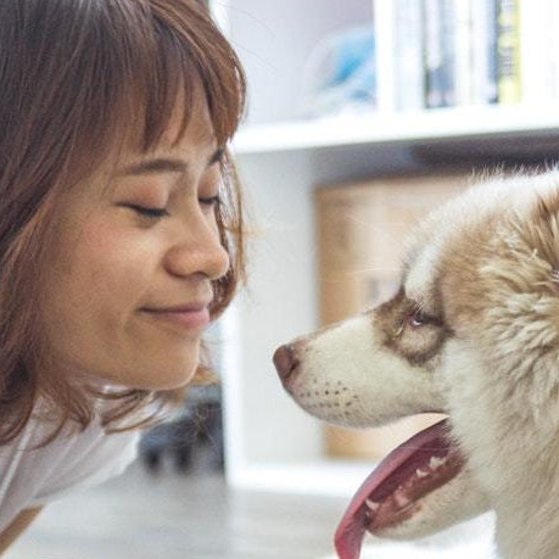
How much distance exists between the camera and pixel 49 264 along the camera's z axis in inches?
44.4

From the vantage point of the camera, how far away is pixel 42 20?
3.67ft

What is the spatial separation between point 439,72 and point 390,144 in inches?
6.3

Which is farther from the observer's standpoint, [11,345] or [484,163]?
[484,163]

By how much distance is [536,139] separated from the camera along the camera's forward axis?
227 cm

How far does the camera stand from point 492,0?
87.7 inches

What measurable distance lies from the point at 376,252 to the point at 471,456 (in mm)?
1383

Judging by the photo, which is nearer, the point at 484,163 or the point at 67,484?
the point at 67,484

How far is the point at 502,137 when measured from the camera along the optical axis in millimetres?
2191

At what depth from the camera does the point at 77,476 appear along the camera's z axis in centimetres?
148

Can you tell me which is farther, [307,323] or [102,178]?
[307,323]

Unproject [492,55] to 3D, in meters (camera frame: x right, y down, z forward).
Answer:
(0.39, -0.41, 2.24)

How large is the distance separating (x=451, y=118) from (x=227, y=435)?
31.3 inches

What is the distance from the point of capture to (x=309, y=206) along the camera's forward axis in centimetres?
254

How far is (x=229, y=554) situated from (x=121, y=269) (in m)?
0.86

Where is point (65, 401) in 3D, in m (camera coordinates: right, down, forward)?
(-0.21, 0.12, 1.18)

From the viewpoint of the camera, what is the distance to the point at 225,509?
7.26 feet

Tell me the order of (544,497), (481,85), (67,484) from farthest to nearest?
(481,85)
(67,484)
(544,497)

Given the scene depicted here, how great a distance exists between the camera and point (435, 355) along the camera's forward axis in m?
1.09

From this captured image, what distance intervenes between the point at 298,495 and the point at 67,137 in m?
1.36

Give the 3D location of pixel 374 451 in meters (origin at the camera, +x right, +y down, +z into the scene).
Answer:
(0.19, 0.34, 2.45)

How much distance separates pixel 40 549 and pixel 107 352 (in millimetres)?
900

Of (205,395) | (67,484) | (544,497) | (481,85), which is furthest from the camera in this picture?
(205,395)
